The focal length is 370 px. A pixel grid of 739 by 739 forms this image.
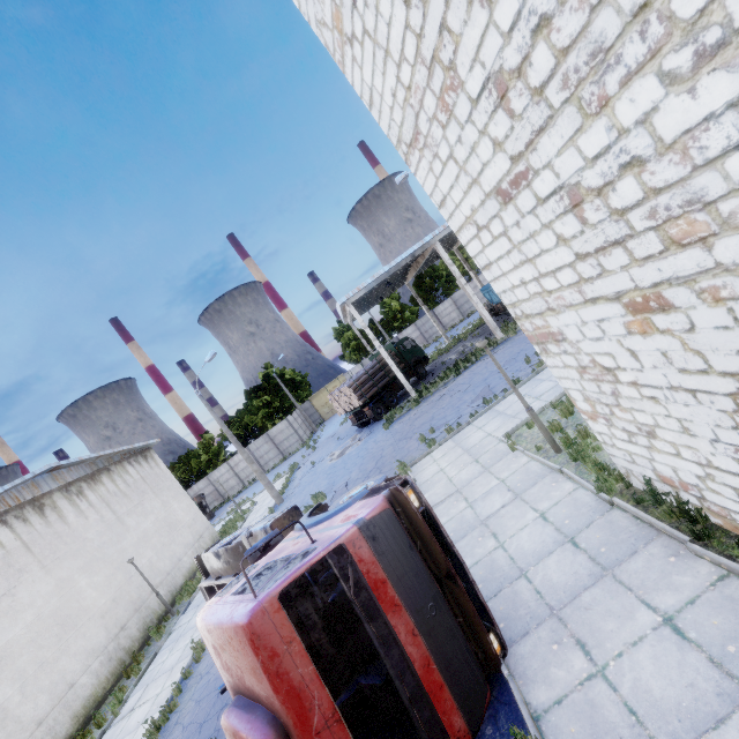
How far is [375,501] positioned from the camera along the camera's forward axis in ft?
17.0

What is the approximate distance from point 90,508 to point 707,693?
73.4 feet

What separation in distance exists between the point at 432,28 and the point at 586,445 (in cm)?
782

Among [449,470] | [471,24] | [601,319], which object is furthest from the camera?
[449,470]

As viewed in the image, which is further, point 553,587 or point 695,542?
point 553,587

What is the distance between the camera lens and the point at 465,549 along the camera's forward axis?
26.3 feet

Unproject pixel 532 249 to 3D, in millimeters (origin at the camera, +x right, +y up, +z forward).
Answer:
(2106, 1540, 4762)

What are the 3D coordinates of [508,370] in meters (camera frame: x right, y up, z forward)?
(6.59, -0.03, 17.50)

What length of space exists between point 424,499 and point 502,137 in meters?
4.72

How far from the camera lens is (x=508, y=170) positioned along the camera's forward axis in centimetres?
421

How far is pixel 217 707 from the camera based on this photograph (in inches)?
344

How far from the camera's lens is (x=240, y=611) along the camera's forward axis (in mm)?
4105

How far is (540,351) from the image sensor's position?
252 inches

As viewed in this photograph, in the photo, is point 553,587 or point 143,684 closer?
point 553,587

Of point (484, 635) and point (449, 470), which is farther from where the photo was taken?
point (449, 470)

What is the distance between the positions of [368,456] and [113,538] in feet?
42.8

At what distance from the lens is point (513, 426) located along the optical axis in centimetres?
1162

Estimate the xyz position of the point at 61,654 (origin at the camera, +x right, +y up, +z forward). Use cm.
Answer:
(-1097, -1015, 1317)

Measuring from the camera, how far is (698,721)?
141 inches

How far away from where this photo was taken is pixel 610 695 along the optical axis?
4180mm

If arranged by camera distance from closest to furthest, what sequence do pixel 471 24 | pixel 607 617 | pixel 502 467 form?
pixel 471 24, pixel 607 617, pixel 502 467

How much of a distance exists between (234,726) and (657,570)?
5.66m

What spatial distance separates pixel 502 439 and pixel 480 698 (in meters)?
7.30
